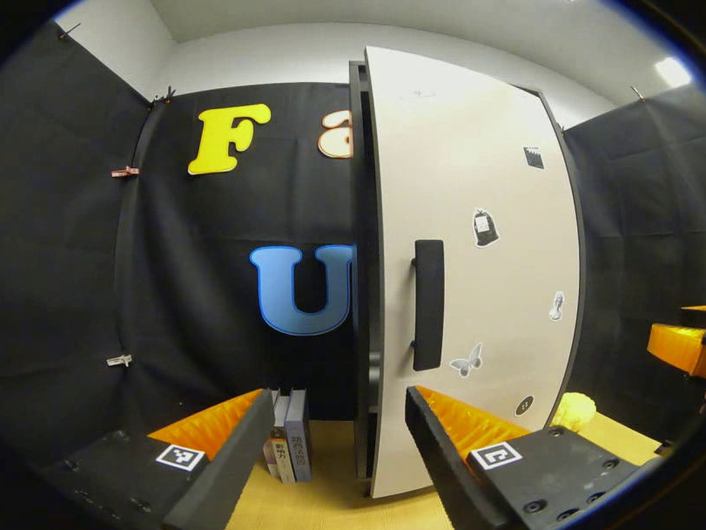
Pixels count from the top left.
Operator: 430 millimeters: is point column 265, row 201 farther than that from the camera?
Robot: Yes
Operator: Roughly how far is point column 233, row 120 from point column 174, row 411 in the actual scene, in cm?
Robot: Point column 233, row 120 and point column 174, row 411 sit about 124.2 centimeters from each other.
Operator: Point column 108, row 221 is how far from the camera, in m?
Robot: Seen from the camera, point column 108, row 221 lies at a depth of 0.630 meters.
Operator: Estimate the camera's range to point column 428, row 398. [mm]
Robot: Point column 428, row 398 is at a depth of 134 millimeters.
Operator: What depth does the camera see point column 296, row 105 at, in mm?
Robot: Point column 296, row 105 lies at roughly 835 millimeters from the camera.
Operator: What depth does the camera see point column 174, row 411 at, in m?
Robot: In camera coordinates, point column 174, row 411 has a depth of 0.746 meters.
